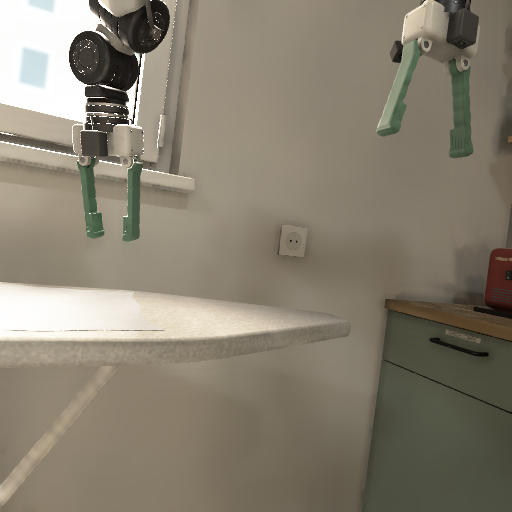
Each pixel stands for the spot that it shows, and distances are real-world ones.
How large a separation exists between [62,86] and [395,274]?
2.21 meters

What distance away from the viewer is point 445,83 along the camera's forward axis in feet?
4.42

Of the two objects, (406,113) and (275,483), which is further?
(406,113)

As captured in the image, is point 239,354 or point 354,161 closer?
point 239,354

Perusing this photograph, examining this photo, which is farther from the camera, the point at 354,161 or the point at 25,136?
the point at 354,161

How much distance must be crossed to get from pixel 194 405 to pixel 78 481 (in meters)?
0.30

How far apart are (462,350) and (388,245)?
0.40m

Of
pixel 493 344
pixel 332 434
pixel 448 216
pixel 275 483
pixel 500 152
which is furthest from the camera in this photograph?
pixel 500 152

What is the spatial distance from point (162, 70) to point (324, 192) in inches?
21.05

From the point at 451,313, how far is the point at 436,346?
0.11 metres

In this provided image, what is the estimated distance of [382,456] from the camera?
1.25 m

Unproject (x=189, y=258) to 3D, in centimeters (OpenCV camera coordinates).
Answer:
(-16.5, 0.6, 100.7)

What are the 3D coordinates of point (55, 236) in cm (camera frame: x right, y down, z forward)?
(-43.1, -4.2, 87.3)

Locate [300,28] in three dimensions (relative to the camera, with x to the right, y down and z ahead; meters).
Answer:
(0.120, -0.613, 1.096)

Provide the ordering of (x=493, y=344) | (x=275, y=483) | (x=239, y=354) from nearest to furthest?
(x=239, y=354) < (x=493, y=344) < (x=275, y=483)

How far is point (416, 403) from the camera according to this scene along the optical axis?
1.16 meters

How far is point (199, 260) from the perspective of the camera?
1019 millimetres

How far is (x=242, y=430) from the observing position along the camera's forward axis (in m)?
1.11

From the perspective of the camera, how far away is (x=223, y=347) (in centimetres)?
48.3

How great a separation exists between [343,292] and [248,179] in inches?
17.71

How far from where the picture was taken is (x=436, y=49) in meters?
0.55

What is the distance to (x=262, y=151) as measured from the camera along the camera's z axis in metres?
1.07

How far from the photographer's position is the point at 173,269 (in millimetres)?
991
